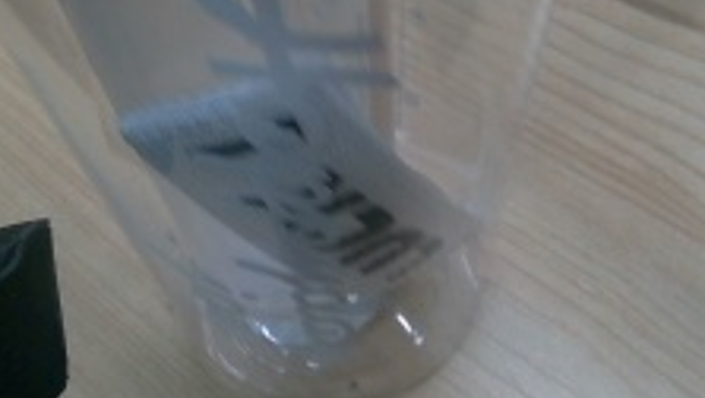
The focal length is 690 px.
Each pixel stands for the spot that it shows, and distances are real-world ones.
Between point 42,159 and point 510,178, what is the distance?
0.129m

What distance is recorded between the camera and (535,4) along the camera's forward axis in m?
0.213

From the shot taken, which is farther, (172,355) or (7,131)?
(7,131)

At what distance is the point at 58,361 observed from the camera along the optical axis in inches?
3.22

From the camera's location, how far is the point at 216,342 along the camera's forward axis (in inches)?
6.11

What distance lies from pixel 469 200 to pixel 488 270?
0.020m

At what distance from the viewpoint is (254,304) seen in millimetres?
151

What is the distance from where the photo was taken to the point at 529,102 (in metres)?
0.194

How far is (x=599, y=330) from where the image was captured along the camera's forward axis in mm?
154

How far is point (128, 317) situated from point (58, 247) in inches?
1.17

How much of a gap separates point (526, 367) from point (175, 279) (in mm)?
83

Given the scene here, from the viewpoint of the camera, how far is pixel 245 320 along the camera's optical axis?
157mm

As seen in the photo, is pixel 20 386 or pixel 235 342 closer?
pixel 20 386

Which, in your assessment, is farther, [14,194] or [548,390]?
[14,194]

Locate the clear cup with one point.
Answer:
(301, 137)

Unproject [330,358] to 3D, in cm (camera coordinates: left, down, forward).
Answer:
(0.5, 3.5, 15.2)

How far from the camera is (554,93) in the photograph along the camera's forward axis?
0.640 feet

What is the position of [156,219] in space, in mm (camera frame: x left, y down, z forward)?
(48, 5, 168)
